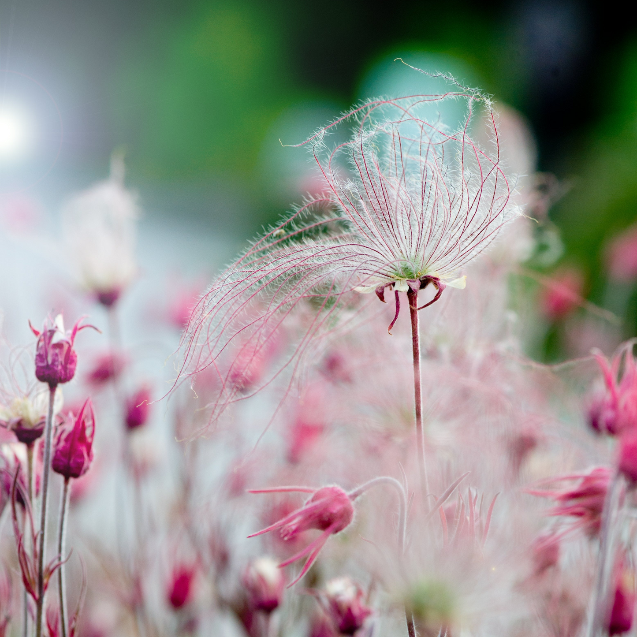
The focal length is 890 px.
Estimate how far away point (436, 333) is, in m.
0.260
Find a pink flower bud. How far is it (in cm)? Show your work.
Pixel: (311, 516)
Edges: (280, 564), (344, 492)
Size in pixels = √((344 - 280)² + (564 - 492)²) = 96 px
Physical size ≈ 1.9 cm
Depth = focal length × physical size / size in pixels = 890 × 1.9 / 96 = 17.6 cm
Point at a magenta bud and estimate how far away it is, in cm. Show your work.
Pixel: (75, 444)
Edges: (65, 477), (90, 399)
Size in pixels = √((90 - 65)² + (477 - 399)²) = 82 px
Physical size ≈ 1.7 cm
Depth = focal length × physical size / size in pixels = 890 × 1.7 / 82 = 18.5 cm
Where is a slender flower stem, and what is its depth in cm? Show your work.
Pixel: (419, 392)
Edges: (413, 290), (424, 497)
Size in pixels = √((424 - 413)² + (497 - 290)²) = 207 px
Physical size ≈ 3.7 cm
Depth = focal length × physical size / size in pixels = 890 × 3.7 / 207 = 15.9 cm
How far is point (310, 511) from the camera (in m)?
0.169
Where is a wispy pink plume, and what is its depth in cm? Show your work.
Pixel: (356, 235)
Edges: (177, 380), (493, 118)
Size in pixels = √((493 - 177)² + (380 - 118)²) = 410 px
Physical size ≈ 8.5 cm
Depth = focal length × physical size / size in pixels = 890 × 8.5 / 410 = 18.5 cm
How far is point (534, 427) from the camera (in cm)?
24.7
